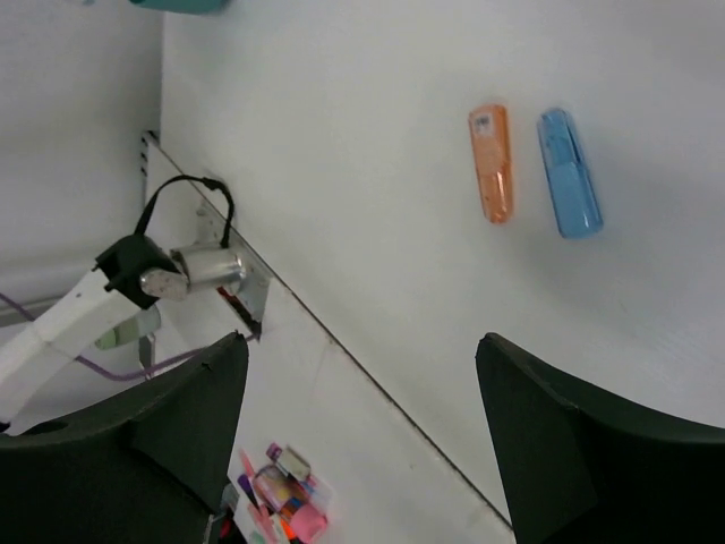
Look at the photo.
### Estimate the distance from the camera to point (448, 266). Give it in cm. Write numbers in words.
thirty-nine centimetres

### please estimate depth for point (67, 286)
Give it in cm. Write numbers in words.
ninety centimetres

### Could you check if point (196, 76) is closer to the camera than 100 centimetres? Answer yes or no.
yes

### Say how much deeper point (176, 138) sits than point (161, 449). Give it in cm. Write numbers in words.
sixty-two centimetres

### Given 63 centimetres, is point (593, 264) nearer the camera than that? Answer yes or no.
yes

### What's the distance from my viewpoint to point (43, 173) (cm)? Write numbers in words.
seventy-five centimetres

